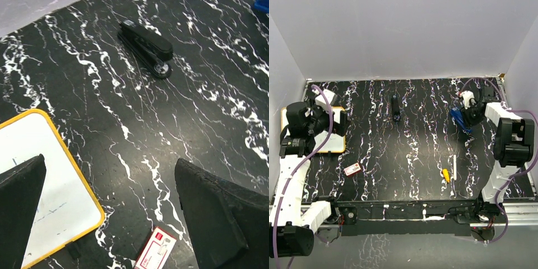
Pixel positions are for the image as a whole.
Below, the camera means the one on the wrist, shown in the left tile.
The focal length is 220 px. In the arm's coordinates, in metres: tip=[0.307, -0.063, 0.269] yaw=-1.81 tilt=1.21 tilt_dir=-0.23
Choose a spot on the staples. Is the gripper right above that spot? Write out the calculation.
Staples: pixel (156, 252)
Spot straight below the gripper: (115, 195)
Error right in the picture ≈ 0.064 m
Error up in the picture ≈ -0.089 m
Picture right, in the arm's axes = (cos(yaw), sin(yaw)) = (cos(-1.81), sin(-1.81)) = (-0.237, -0.972)
Picture up, in the arm's axes = (-sin(yaw), cos(yaw)) = (0.972, -0.237)
Move = error right × picture right + error up × picture up = 0.064 × (-0.237, -0.972) + (-0.089) × (0.972, -0.237) = (-0.102, -0.041) m
Goal = tip + move = (0.307, -0.063) + (-0.102, -0.041) = (0.205, -0.104) m
Distance to move = √((-0.102)² + (-0.041)²) = 0.110 m
Lined up (within 0.02 m)? 0.110 ≥ 0.02, so no
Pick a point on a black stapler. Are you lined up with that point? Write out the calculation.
Black stapler: pixel (148, 47)
Spot straight below the gripper: (115, 195)
Error right in the picture ≈ 0.067 m
Error up in the picture ≈ 0.278 m
Picture right, in the arm's axes = (cos(yaw), sin(yaw)) = (cos(-1.81), sin(-1.81)) = (-0.237, -0.972)
Picture up, in the arm's axes = (-sin(yaw), cos(yaw)) = (0.972, -0.237)
Move = error right × picture right + error up × picture up = 0.067 × (-0.237, -0.972) + 0.278 × (0.972, -0.237) = (0.254, -0.131) m
Goal = tip + move = (0.307, -0.063) + (0.254, -0.131) = (0.561, -0.194) m
Distance to move = √(0.254² + (-0.131)²) = 0.286 m
Lined up (within 0.02 m)? 0.286 ≥ 0.02, so no
